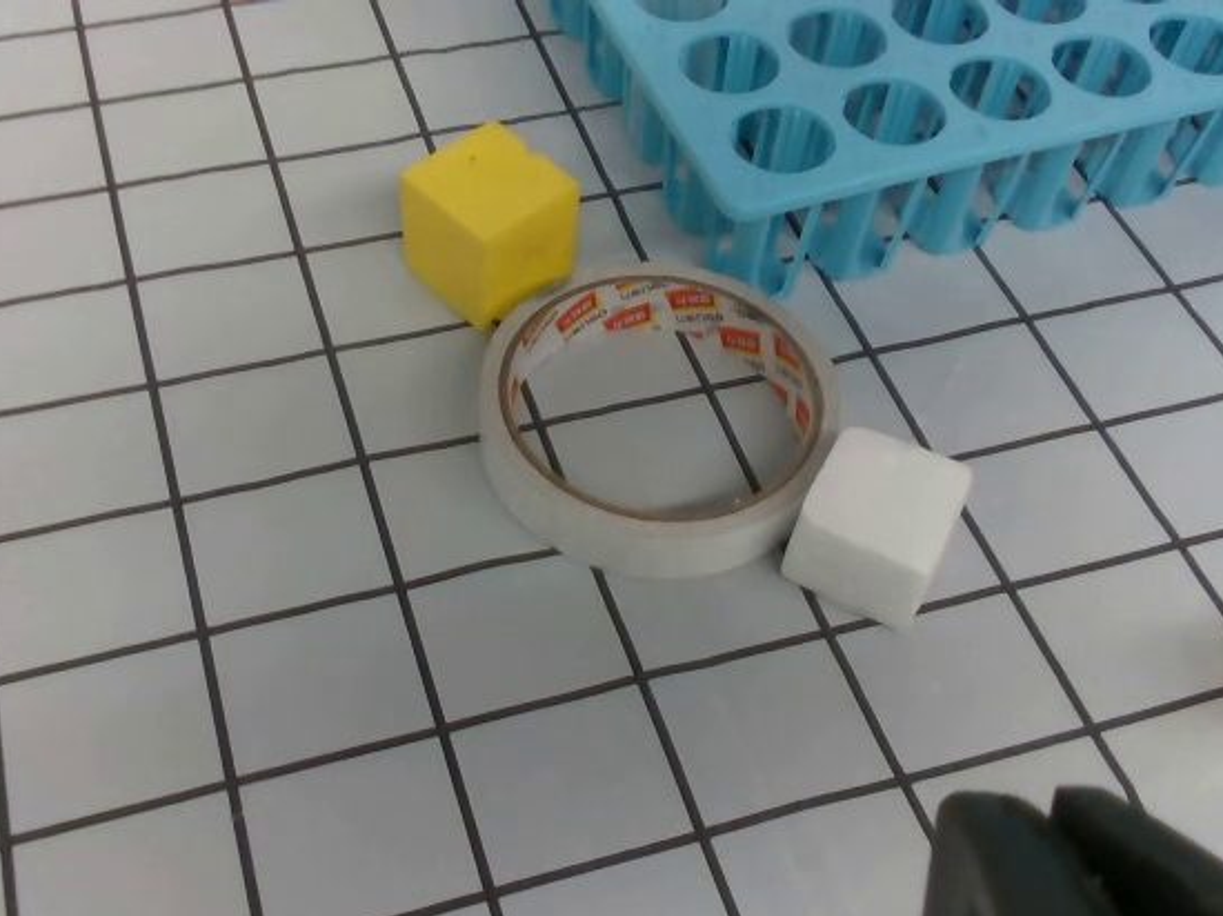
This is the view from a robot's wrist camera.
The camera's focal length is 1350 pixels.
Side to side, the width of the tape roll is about 93 mm.
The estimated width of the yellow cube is 54 mm.
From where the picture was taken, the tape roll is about 387 mm away.
